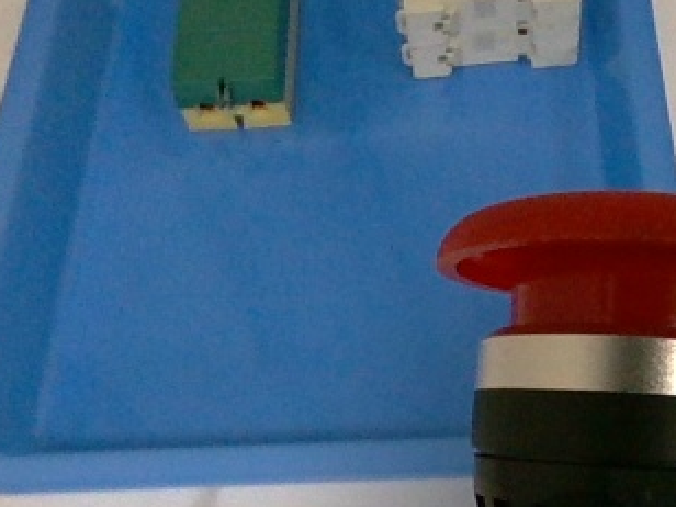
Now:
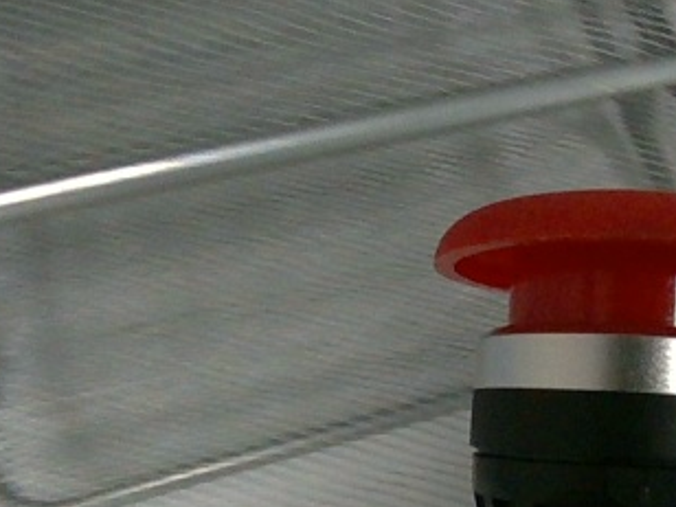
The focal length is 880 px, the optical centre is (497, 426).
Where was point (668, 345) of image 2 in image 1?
moved
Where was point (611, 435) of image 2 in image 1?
moved
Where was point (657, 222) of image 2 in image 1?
on the gripper
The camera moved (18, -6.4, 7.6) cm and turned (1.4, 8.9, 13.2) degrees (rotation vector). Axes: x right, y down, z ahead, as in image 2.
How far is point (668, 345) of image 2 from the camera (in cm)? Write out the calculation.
In image 1: it moved, so can't triangulate
Depth by eye ≈ 7.7 cm
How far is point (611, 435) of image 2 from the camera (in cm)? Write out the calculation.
In image 1: it moved, so can't triangulate
Depth by eye ≈ 7.7 cm
